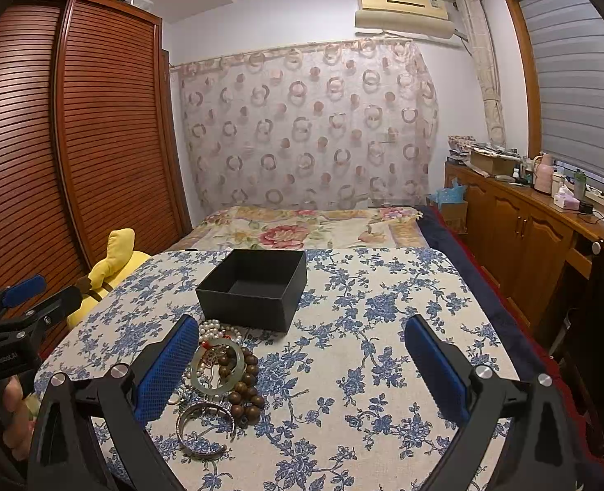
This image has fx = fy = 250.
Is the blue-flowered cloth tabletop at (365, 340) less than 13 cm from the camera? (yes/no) no
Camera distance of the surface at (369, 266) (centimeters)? 45.2
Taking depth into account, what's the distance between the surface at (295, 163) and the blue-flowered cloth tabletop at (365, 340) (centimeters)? 204.7
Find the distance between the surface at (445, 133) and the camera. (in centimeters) 187.7
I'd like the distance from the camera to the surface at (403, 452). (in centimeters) 15.3
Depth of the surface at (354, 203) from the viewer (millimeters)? 2253
